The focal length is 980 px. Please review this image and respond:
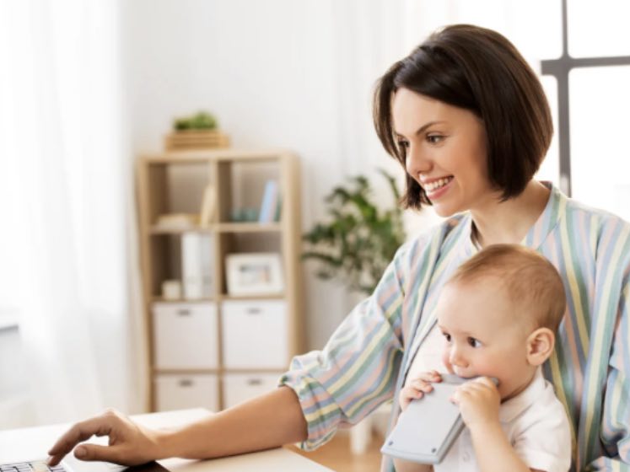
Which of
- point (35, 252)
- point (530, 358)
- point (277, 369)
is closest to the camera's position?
point (530, 358)

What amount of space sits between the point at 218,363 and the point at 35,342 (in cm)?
116

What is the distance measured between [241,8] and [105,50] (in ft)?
3.33

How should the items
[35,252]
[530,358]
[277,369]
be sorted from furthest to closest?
[277,369], [35,252], [530,358]

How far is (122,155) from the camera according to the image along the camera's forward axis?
15.2 feet

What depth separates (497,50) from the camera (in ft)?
4.61

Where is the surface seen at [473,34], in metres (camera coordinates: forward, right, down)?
(1.42, 0.23, -0.29)

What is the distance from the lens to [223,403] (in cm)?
485

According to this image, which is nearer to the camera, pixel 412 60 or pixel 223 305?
pixel 412 60

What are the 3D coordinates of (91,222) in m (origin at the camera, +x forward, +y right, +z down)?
(4.37, -0.97, -0.06)

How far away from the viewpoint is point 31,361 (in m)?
3.86

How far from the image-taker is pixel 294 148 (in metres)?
5.26

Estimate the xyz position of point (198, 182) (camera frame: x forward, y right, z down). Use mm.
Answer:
(5249, -613, -282)

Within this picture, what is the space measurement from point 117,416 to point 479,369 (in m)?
0.51

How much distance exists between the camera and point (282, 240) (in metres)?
5.15

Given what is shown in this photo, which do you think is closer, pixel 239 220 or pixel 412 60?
pixel 412 60

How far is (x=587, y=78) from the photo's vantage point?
533 centimetres

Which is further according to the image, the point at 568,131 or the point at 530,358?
the point at 568,131

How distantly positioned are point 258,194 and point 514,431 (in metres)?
4.04

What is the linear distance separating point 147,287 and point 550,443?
383cm

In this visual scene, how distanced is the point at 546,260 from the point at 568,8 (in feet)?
14.2

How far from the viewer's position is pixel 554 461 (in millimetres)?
1182

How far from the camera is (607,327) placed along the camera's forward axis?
1328 mm
